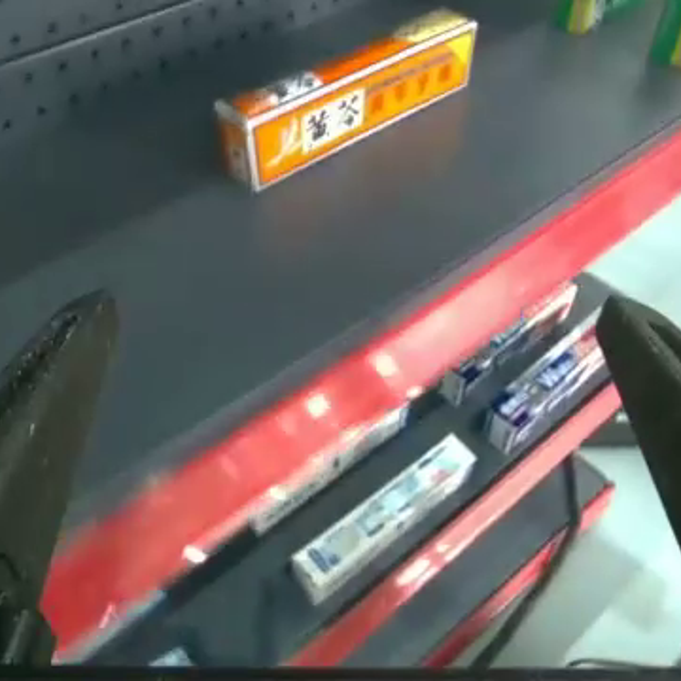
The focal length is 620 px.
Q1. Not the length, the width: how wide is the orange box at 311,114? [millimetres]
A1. 46 millimetres

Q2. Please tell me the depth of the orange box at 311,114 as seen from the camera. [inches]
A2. 14.0 inches

